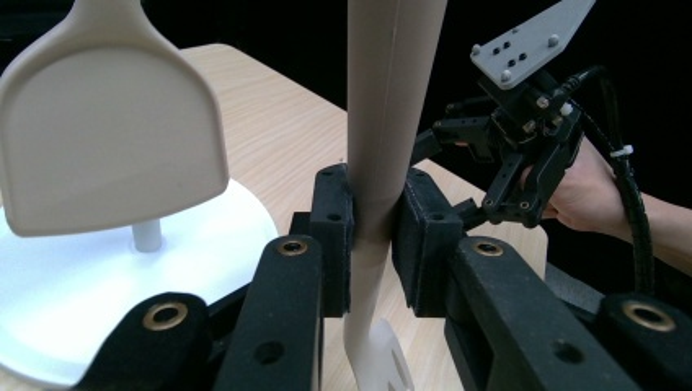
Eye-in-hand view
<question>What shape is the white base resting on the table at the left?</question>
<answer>Round, like a disc</answer>
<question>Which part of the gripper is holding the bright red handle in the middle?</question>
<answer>The jaws, but the handle is beige, not red</answer>
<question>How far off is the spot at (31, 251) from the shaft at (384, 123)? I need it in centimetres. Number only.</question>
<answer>28.5</answer>
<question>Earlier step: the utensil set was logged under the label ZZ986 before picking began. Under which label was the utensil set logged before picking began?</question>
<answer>The utensil set was logged under the label ZZ986.</answer>
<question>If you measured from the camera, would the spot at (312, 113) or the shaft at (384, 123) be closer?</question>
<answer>shaft at (384, 123)</answer>
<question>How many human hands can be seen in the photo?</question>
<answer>There is one human hand visible.</answer>
